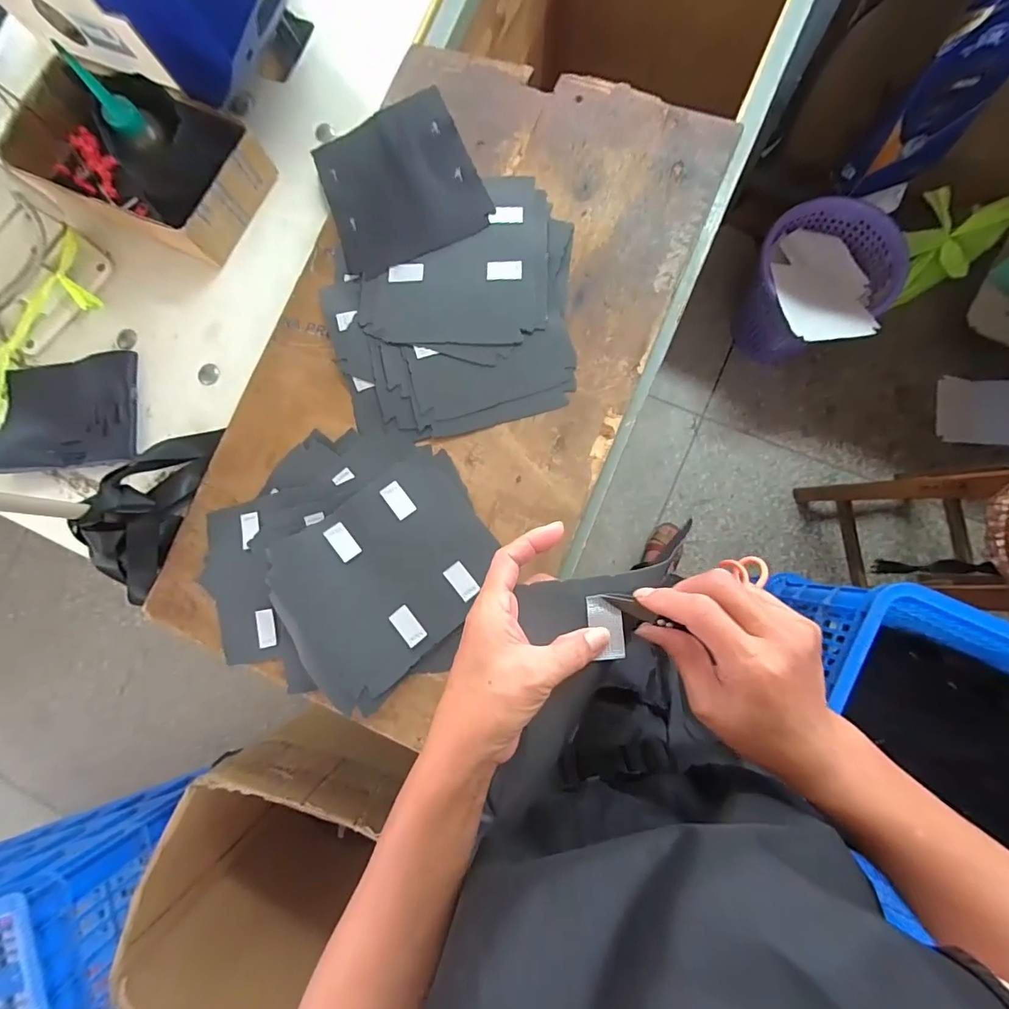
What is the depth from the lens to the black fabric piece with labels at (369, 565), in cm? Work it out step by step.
Edge pixels: (301, 665), (491, 533)
Actual size across the line of sight ≈ 22.5 cm
Apparent size = sqrt((491 - 301)^2 + (665 - 533)^2) = 231 px
Focal length ≈ 470 px
Depth = focal length * actual size / apparent size = 470 * 22.5 / 231 = 45.8 cm
